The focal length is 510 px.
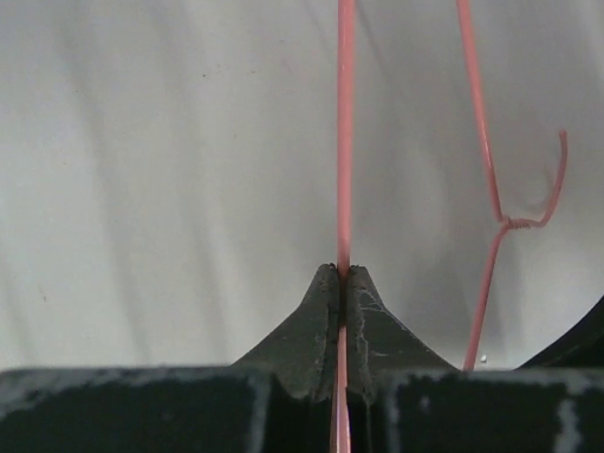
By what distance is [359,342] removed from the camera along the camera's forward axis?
89mm

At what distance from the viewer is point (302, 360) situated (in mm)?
81

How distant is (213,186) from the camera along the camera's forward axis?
0.787 feet

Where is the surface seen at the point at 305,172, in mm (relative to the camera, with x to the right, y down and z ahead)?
(2, -27, 254)

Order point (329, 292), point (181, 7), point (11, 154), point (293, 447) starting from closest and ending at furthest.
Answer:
point (293, 447), point (329, 292), point (11, 154), point (181, 7)

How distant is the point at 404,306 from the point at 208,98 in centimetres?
14.5

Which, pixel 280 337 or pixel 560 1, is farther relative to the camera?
pixel 560 1

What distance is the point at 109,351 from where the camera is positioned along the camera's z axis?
22.5cm

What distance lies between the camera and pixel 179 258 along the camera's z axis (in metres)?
0.23

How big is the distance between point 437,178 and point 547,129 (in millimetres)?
88

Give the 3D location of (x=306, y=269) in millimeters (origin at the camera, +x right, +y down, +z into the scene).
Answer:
(3, 21, 253)

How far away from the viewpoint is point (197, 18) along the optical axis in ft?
0.79

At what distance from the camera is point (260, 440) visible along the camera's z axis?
3.6 centimetres

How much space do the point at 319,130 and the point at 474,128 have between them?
0.10 meters

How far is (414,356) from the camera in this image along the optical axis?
0.266ft

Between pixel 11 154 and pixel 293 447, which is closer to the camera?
pixel 293 447

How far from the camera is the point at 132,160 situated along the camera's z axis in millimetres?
230

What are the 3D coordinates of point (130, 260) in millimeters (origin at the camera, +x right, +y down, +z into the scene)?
(-74, 15, 229)

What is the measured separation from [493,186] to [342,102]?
0.10 meters

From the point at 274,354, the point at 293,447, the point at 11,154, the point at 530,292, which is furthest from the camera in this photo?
the point at 530,292

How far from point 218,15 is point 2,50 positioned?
0.09m

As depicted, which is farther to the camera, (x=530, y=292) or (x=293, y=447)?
(x=530, y=292)
